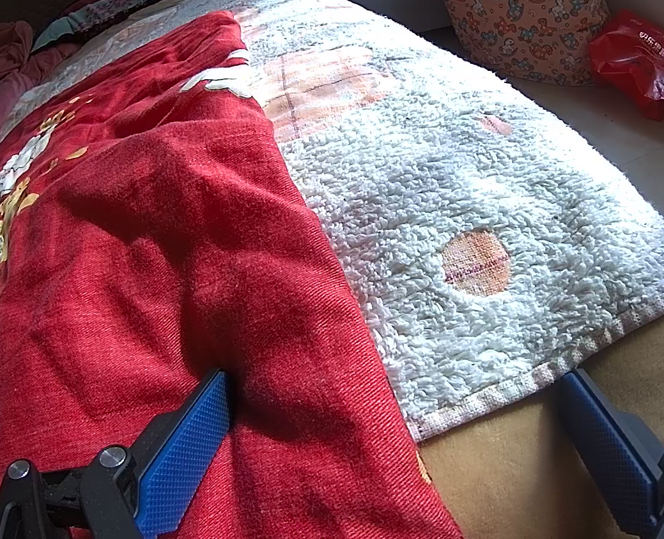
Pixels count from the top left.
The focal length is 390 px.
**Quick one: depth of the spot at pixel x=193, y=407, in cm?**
It's roughly 8.3 cm from the lens.

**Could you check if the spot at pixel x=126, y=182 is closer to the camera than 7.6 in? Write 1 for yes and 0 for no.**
1

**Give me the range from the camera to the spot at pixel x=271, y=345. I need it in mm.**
Maybe 95 mm.

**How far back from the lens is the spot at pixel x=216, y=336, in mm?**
103 mm or so.

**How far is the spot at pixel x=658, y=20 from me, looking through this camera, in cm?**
Depth: 68.6 cm.

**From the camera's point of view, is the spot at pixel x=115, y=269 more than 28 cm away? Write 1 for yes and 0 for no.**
0

